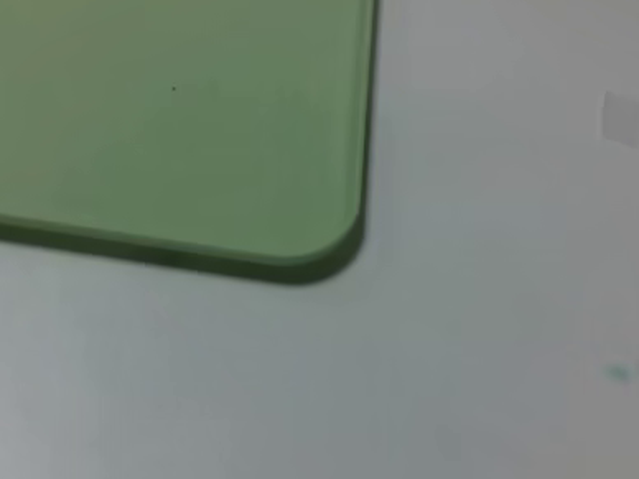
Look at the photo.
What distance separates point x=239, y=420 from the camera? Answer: ~365 millimeters
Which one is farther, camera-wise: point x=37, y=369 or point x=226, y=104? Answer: Point x=226, y=104
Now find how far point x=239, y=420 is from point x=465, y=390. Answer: ~88 millimeters
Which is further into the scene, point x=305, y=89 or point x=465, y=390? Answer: Point x=305, y=89
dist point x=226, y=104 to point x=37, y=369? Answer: ~146 millimeters
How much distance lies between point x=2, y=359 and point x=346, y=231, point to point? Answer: ~144 millimeters
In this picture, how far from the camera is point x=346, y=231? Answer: ~407 millimeters
